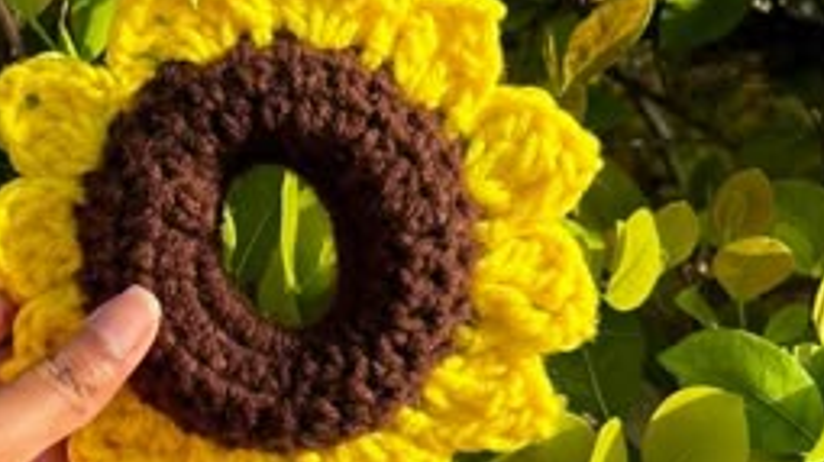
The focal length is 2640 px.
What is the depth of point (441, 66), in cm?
58.2
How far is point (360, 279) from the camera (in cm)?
58.7
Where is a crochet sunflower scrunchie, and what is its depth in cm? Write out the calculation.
Position in the image: (386, 201)
Edges: (114, 14), (483, 447)
Size in the image = sqrt((483 - 114)^2 + (447 - 14)^2) = 569 px
True size: about 12.5 cm
Depth = focal length * true size / size in the image = 2640 * 12.5 / 569 = 58.0 cm
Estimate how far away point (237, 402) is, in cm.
57.9
